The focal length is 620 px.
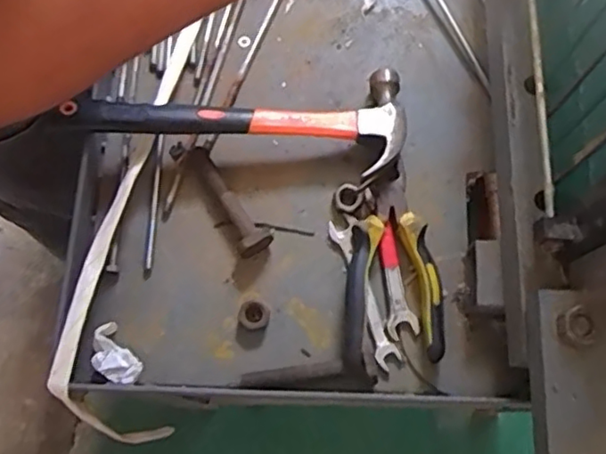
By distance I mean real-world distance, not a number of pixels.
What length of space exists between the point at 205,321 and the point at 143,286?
0.066 metres

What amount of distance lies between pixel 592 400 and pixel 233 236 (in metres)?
0.324

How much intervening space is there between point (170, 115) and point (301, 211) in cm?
15.0

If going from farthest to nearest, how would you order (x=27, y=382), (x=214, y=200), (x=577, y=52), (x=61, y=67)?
(x=27, y=382)
(x=214, y=200)
(x=577, y=52)
(x=61, y=67)

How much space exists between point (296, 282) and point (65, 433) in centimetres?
77.2

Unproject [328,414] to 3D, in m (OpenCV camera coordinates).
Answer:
(0.049, 0.360, 1.196)

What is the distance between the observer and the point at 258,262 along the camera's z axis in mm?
576

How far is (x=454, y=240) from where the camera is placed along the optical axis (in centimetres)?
58.2

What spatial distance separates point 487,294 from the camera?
1.728 feet

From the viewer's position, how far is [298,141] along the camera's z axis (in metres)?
0.609

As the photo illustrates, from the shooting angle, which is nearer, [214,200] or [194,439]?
[214,200]

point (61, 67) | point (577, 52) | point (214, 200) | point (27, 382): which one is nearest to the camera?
point (61, 67)

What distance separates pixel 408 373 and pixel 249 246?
0.590ft

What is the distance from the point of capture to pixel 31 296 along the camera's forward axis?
111.1 centimetres

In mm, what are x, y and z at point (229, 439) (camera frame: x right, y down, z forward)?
(-134, 387, 1135)

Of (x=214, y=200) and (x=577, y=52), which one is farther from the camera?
(x=214, y=200)

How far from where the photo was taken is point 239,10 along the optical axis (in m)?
0.649

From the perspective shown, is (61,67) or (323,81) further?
(323,81)

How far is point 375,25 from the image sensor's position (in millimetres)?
659

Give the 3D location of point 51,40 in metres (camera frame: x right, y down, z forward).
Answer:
(-0.119, -0.088, 0.294)

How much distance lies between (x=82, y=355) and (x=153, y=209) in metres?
0.147

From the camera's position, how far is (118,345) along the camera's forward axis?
1.768 ft

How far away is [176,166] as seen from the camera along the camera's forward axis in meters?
0.602
